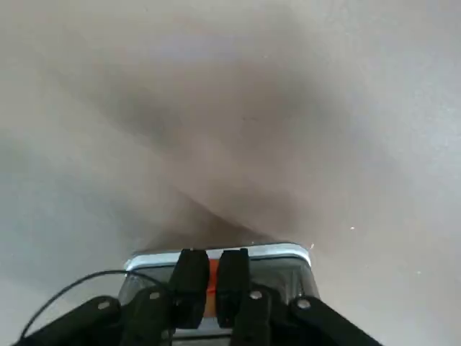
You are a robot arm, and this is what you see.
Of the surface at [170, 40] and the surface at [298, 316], the surface at [298, 316] is higher.
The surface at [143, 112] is 0.0 centimeters above the table.
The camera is 13.4 centimeters above the table.
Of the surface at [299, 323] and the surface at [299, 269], the surface at [299, 269] is lower.
